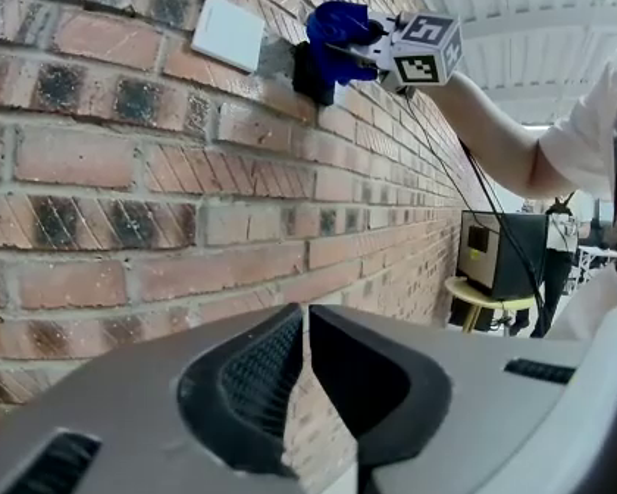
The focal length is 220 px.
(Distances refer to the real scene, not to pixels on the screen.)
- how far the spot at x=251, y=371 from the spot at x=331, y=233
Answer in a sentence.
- The 3D distance between the spot at x=251, y=371 and the spot at x=331, y=233 comes to 35.1 centimetres.
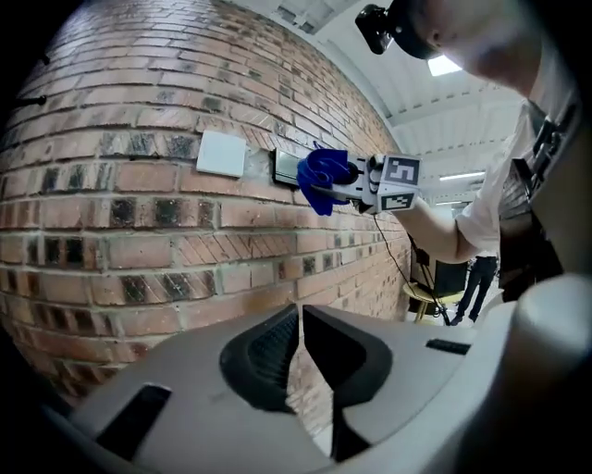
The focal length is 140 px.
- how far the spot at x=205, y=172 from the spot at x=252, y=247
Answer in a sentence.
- The 3D distance between the spot at x=205, y=172 and the spot at x=252, y=247 comes to 17.0 centimetres.
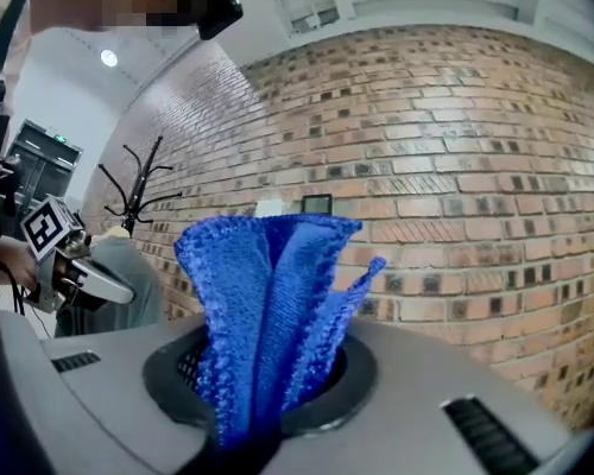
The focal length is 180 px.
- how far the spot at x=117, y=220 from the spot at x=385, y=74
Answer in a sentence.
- The 3D distance between the spot at x=117, y=220 and the spot at x=385, y=74 comes to 200.3 centimetres.
